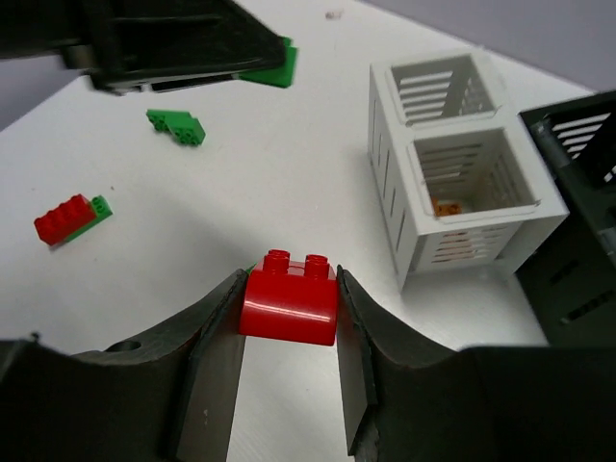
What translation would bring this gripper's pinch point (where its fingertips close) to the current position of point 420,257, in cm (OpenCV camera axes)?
(10.0, 0.1, 16.7)

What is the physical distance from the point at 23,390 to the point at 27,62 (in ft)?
2.505

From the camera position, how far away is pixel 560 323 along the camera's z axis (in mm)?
316

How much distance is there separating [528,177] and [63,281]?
495 mm

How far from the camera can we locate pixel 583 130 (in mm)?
337

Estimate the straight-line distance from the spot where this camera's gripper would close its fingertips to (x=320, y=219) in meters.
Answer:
0.289

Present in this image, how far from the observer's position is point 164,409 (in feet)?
0.196

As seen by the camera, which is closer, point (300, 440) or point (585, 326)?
point (585, 326)

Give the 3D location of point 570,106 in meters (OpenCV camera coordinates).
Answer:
(0.213, -0.106, 0.303)

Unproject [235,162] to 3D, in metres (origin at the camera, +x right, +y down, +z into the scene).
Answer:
(-0.095, -0.097, 0.493)

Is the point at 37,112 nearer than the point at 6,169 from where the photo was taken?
No

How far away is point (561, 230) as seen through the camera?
0.287m

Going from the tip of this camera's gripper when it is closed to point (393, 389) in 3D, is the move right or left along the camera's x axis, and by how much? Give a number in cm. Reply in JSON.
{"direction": "right", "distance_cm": 1.7}

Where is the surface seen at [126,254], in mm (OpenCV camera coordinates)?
(-218, 22, 449)

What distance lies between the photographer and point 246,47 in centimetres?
18.4

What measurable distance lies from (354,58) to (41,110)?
503 mm

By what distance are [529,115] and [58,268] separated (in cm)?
52.6

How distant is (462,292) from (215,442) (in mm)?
334

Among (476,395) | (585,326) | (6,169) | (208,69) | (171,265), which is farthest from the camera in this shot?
(6,169)

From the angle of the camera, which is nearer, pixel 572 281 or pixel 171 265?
pixel 572 281

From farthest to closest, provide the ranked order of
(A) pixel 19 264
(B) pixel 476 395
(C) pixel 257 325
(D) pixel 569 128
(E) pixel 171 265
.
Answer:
(A) pixel 19 264 → (E) pixel 171 265 → (D) pixel 569 128 → (C) pixel 257 325 → (B) pixel 476 395

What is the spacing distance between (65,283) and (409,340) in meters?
0.476

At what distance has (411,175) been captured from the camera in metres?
0.293

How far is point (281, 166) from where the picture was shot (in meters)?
0.479

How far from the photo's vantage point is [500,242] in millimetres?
320

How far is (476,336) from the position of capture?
35.4cm

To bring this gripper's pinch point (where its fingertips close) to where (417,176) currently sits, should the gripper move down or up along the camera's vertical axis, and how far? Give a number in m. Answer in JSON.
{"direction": "up", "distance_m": 0.063}
